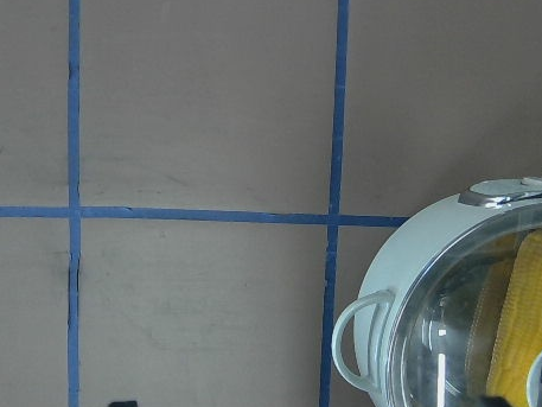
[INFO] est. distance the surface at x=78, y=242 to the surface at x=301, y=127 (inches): 9.2
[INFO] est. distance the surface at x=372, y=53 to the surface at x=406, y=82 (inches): 1.6
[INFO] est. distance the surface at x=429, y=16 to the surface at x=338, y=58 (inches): 3.5
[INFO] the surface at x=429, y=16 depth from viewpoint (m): 0.498
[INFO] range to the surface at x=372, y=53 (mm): 500
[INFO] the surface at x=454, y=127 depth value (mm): 507
